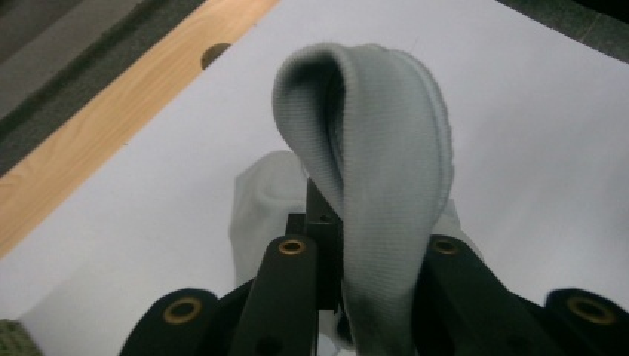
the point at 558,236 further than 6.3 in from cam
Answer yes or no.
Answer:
yes
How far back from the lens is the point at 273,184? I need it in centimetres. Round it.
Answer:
30 cm
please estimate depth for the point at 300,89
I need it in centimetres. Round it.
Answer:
8 cm
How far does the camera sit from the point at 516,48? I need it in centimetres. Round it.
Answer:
35 cm
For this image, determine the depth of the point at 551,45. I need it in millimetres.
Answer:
346 mm
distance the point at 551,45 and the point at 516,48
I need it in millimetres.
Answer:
36 mm
